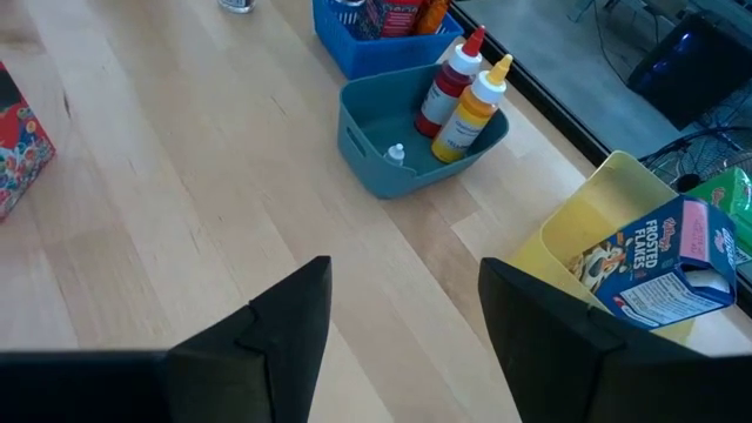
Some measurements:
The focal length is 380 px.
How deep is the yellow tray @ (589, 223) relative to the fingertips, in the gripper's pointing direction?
About 10.9in, forward only.
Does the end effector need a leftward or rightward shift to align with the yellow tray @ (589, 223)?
Confirmed: right.
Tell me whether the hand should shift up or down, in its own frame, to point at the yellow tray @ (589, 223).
The gripper should go down.
